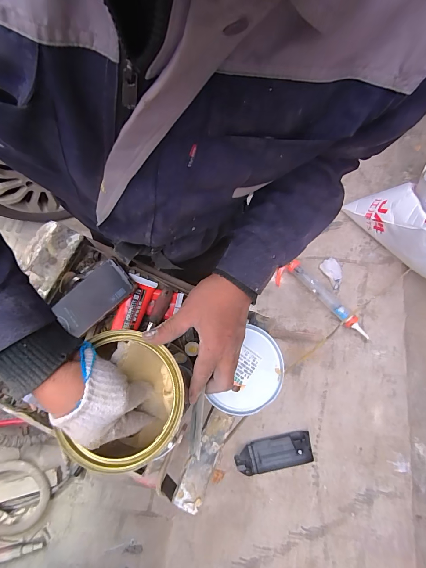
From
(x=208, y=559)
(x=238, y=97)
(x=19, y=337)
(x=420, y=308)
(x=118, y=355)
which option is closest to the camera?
(x=238, y=97)

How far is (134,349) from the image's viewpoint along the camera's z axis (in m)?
0.360

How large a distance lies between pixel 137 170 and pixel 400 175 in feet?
5.607

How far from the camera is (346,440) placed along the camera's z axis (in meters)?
1.166

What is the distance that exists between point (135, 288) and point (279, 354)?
0.921 feet

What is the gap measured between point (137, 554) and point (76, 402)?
1.278 m

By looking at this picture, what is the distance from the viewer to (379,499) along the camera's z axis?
42.82 inches

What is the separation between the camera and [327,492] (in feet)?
3.676

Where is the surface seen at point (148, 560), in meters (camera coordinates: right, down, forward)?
(-0.251, 1.077, 1.134)

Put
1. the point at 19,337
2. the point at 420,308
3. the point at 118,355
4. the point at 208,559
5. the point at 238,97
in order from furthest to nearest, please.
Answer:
1. the point at 420,308
2. the point at 208,559
3. the point at 118,355
4. the point at 19,337
5. the point at 238,97

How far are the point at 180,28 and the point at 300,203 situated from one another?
10.14 inches

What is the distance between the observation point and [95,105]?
20.0 cm

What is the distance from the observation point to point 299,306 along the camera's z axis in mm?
1374

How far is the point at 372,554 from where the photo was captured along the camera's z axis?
103.3 cm

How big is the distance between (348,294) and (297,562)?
106.5 cm

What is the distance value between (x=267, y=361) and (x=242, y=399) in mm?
77

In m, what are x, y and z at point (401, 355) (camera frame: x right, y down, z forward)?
(0.810, 0.307, 1.253)

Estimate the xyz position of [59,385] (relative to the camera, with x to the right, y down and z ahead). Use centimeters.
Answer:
(-14.6, 9.6, 27.6)

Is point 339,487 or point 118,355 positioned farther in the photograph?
point 339,487

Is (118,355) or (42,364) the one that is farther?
(118,355)

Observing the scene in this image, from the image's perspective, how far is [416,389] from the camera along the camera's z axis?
3.917ft

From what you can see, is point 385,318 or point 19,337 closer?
point 19,337

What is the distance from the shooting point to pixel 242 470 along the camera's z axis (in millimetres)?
1166
